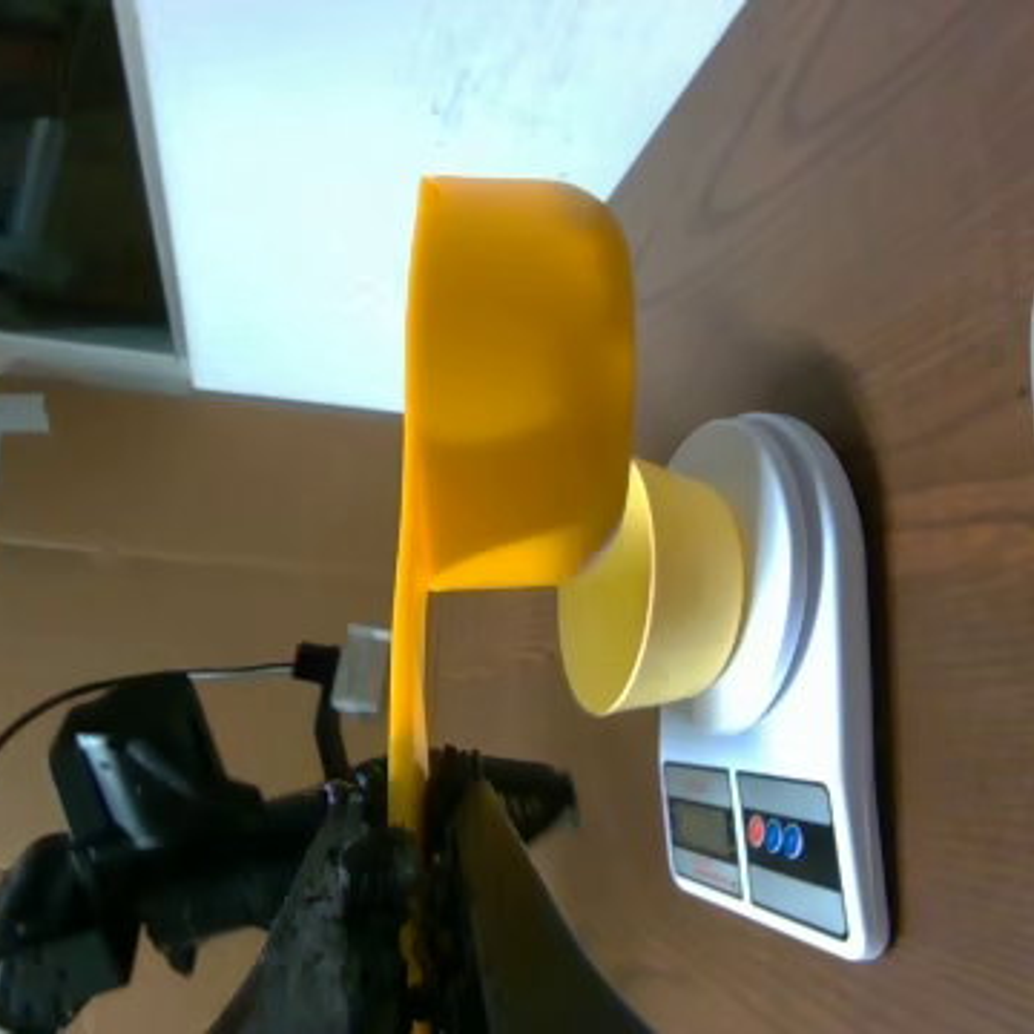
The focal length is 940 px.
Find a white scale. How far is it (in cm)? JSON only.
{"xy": [768, 742], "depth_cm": 38.3}
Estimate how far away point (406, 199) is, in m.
0.757
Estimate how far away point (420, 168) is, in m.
0.711
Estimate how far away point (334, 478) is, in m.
1.221
